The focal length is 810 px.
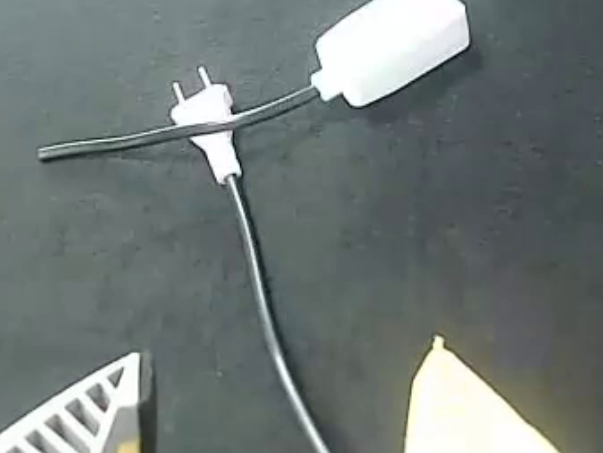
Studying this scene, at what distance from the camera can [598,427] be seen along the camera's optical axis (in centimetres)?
22.6

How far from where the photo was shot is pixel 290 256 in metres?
0.272

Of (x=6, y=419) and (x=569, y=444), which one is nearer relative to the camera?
(x=569, y=444)

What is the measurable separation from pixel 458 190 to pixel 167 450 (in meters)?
0.123

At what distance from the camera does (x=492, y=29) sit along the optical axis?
290mm

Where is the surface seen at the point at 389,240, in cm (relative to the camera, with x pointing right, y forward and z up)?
(2.8, 26.5, -0.5)

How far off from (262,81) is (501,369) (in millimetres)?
137

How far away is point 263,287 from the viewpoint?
0.871ft

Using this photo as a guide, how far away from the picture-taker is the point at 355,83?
0.283 meters

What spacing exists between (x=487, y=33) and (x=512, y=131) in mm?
41

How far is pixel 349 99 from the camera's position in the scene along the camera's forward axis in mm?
290

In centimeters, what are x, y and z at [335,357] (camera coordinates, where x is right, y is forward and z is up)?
(1.0, 25.3, -4.0)

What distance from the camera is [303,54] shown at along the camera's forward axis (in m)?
0.308

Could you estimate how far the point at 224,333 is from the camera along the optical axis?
0.873ft

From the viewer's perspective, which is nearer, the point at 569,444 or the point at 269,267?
the point at 569,444

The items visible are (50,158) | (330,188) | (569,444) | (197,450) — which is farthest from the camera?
(50,158)

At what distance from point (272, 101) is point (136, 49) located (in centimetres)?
7.4

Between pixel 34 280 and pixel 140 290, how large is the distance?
0.150 ft

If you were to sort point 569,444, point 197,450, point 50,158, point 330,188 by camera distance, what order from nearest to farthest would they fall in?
point 569,444
point 197,450
point 330,188
point 50,158

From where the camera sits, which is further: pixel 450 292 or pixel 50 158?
pixel 50 158

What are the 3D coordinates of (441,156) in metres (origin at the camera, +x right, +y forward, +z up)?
(0.045, 0.273, 0.023)

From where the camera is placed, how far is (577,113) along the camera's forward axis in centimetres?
26.8

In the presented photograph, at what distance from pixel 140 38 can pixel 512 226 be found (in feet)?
0.561
